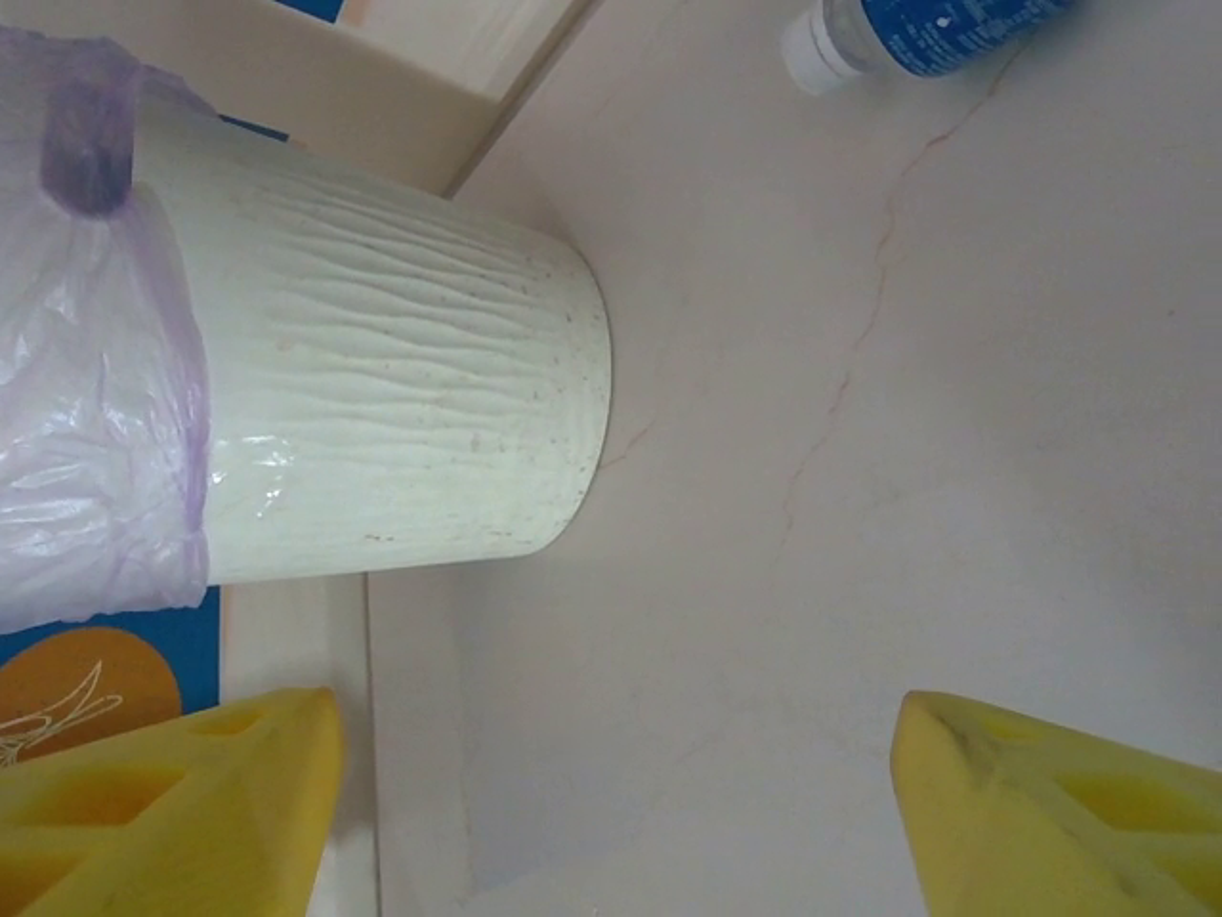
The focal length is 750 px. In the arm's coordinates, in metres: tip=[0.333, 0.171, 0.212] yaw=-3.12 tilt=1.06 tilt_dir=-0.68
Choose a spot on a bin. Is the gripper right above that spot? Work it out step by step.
Bin: at (403, 423)
Going straight down, the gripper lands at: (1186, 637)
Gap right in the picture ≈ -0.266 m
Gap up in the picture ≈ 0.086 m
Picture right, in the arm's axes = (cos(yaw), sin(yaw)) = (cos(-3.12), sin(-3.12)) = (-1.000, -0.022)
Picture up, in the arm's axes = (-sin(yaw), cos(yaw)) = (0.022, -1.000)
Move = gap right · picture right + gap up · picture up = -0.266 · (-1.000, -0.022) + 0.086 · (0.022, -1.000) = (0.268, -0.080) m
Target = tip + move = (0.333, 0.171) + (0.268, -0.080) = (0.601, 0.091) m
Length of the move = √(0.268² + (-0.080)²) = 0.280 m
Lined up (within 0.02 m)? 0.280 ≥ 0.02, so no
